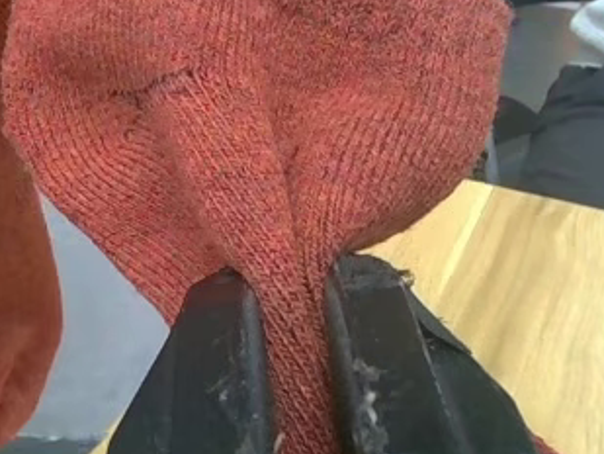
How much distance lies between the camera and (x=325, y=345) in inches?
3.52

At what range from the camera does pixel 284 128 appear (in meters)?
0.10

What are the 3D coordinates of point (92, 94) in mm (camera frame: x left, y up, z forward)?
(29, 18, 105)

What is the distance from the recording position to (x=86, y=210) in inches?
4.11

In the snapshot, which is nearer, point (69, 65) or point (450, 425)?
point (450, 425)

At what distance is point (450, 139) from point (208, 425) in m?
0.06

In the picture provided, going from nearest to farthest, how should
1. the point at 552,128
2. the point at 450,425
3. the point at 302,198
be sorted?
the point at 450,425, the point at 302,198, the point at 552,128

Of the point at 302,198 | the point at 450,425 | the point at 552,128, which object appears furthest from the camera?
the point at 552,128

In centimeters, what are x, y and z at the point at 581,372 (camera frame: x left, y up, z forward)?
(-12.9, -6.8, 37.1)

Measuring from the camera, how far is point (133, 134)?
0.10 meters

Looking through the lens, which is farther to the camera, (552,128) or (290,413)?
(552,128)

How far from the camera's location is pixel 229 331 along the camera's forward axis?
0.08 metres

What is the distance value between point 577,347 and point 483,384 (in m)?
0.34

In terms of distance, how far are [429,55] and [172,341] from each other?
54 millimetres

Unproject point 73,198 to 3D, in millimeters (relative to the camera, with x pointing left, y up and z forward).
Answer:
(31, 4, 105)

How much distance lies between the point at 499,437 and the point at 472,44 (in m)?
0.06

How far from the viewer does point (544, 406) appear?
0.35 m

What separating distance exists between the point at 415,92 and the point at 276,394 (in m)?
0.04

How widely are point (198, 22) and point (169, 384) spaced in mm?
51

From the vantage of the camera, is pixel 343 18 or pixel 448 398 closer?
pixel 448 398

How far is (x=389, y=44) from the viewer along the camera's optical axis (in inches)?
4.27

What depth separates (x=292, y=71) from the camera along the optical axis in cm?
10.7

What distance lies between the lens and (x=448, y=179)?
0.11m
